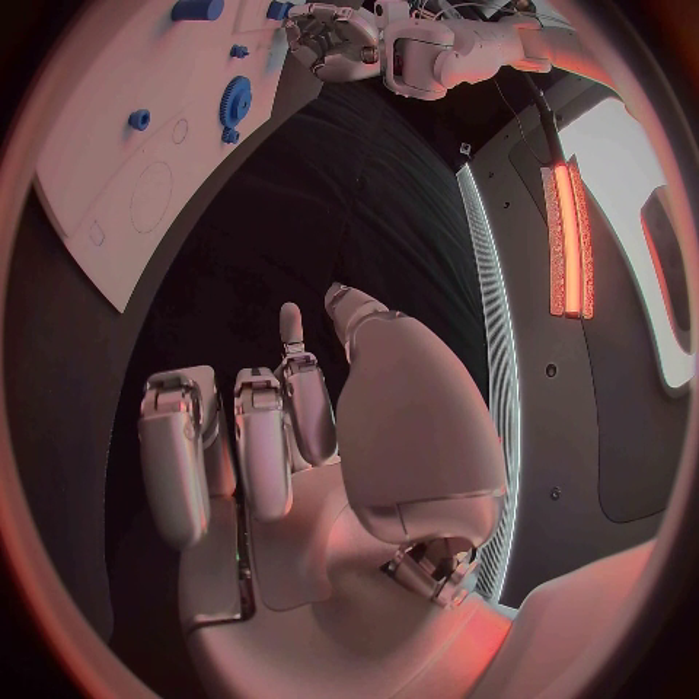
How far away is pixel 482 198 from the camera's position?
1.998m

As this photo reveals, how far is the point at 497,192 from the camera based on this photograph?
5.667 feet

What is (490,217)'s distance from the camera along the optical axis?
1.867 meters

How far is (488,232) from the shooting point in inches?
72.61

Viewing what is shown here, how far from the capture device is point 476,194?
6.742 ft

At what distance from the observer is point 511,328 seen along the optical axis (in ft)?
4.892

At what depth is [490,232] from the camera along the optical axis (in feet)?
6.038

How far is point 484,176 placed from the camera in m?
1.958

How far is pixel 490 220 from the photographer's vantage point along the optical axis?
6.124 feet
